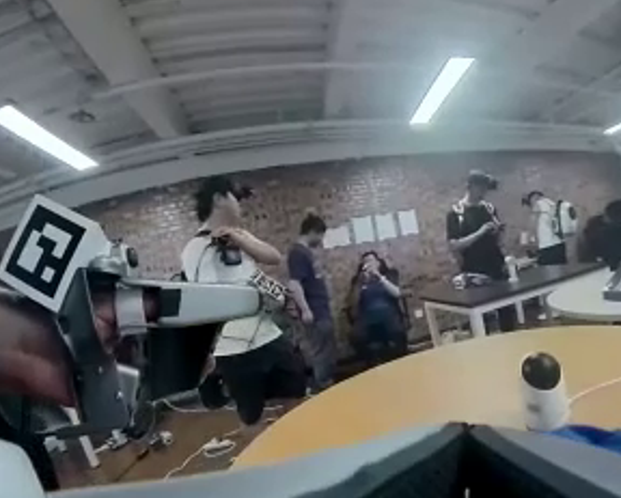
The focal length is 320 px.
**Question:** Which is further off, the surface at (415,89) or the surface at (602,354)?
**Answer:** the surface at (415,89)

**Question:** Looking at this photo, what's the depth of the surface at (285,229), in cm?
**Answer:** 371 cm

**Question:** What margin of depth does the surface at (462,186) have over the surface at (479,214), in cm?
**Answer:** 151 cm

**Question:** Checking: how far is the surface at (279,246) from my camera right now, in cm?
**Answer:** 369 cm

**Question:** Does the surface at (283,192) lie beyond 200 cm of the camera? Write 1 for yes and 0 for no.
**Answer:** 1

